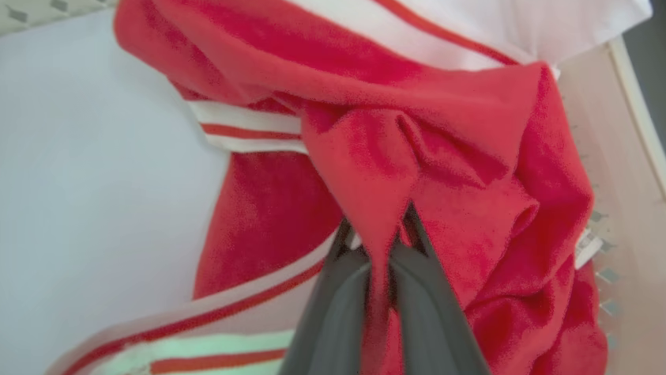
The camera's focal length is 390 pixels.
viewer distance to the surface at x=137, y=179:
5.9 in
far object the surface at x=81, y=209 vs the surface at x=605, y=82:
the surface at x=81, y=209
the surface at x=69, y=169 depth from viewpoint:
5.7 in
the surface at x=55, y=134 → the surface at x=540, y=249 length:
6.9 in
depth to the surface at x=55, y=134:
5.7 in
